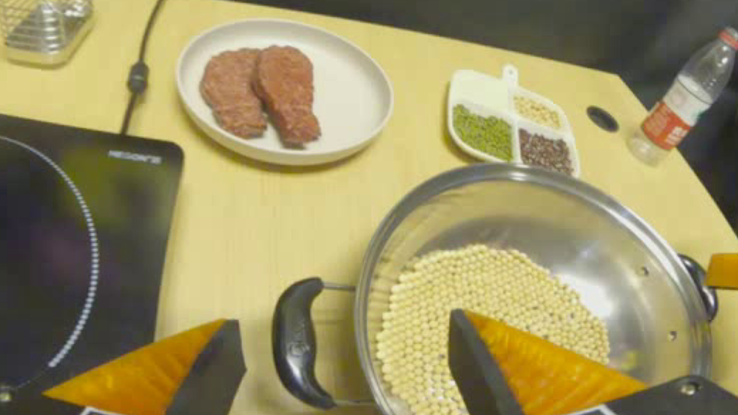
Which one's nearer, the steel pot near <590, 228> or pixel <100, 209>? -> I'd say pixel <100, 209>.
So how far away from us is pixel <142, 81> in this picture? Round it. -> Pixel <142, 81> sits about 36 centimetres away.
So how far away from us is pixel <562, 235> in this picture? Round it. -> It's roughly 36 centimetres from the lens.
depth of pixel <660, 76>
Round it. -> Estimated at 78 centimetres.
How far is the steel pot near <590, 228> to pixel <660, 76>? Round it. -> Best guess: 67 centimetres.
